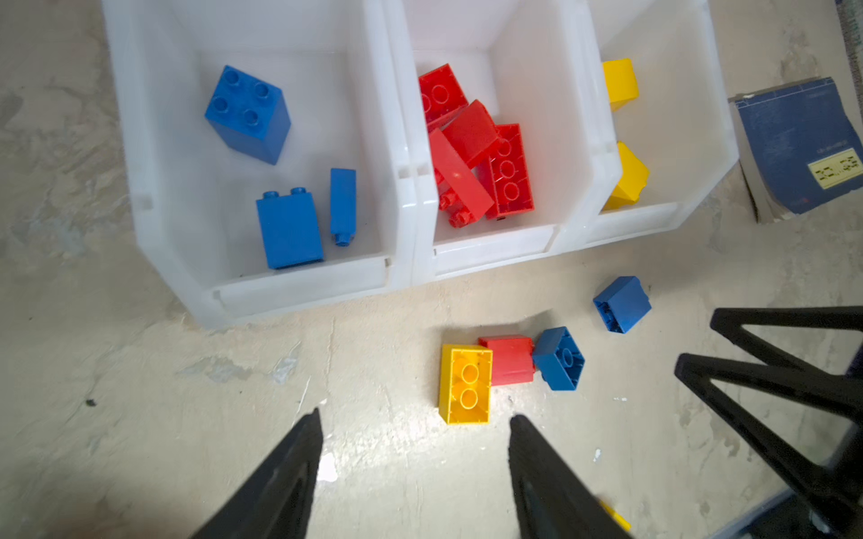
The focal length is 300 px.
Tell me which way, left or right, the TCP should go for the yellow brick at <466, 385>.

Right

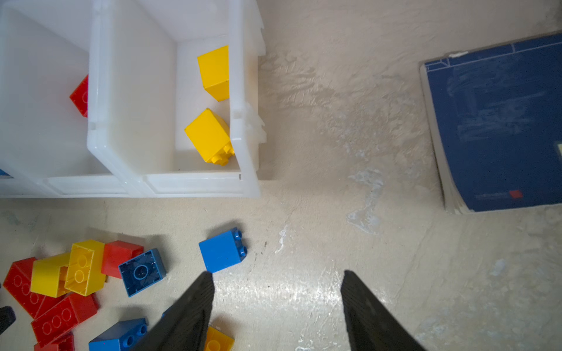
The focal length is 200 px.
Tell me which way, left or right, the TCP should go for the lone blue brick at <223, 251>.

Left

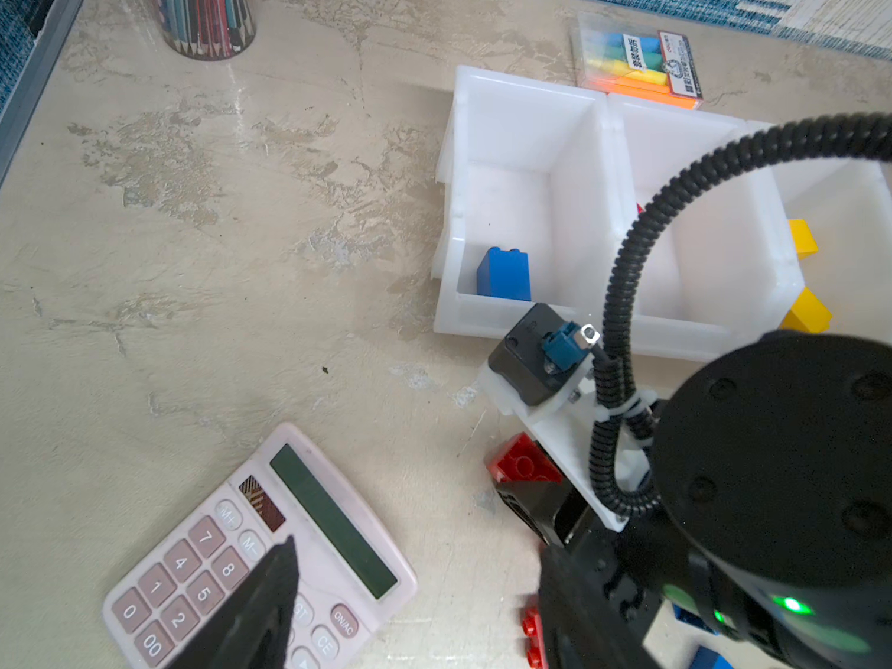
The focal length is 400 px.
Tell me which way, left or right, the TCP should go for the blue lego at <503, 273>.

Right

